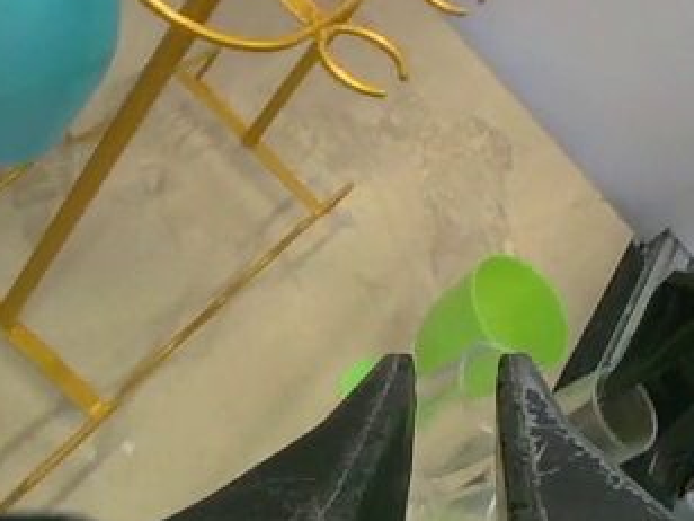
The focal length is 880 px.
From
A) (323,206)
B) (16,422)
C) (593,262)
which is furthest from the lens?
(593,262)

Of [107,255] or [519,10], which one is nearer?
[107,255]

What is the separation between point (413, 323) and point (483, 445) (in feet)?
0.607

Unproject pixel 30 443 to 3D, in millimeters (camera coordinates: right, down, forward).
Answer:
(-177, 104, 543)

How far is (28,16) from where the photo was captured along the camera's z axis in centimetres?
35.6

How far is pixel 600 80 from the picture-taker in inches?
38.51

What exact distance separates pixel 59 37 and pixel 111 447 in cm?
28.5

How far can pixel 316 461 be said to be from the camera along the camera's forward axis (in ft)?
0.321

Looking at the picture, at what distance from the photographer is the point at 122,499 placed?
55.1cm

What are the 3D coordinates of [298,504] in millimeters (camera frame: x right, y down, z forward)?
(-4, 23, 85)

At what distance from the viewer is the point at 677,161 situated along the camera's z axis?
977 mm

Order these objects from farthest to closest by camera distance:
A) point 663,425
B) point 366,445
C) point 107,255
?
point 107,255 → point 663,425 → point 366,445

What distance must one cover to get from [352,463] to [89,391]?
501 mm

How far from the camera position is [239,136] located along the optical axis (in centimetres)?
74.9

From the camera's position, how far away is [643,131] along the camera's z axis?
0.982 m

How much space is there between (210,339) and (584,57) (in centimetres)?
57.5

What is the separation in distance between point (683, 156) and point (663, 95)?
0.078 metres

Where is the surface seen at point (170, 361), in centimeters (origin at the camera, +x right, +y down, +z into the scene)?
(-11.4, 6.6, 61.3)

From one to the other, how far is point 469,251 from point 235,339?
0.888 ft

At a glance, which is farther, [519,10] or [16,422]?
[519,10]

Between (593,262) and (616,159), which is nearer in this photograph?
(593,262)

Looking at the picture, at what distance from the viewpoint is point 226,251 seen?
2.239ft

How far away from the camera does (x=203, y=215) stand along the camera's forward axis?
2.265 feet
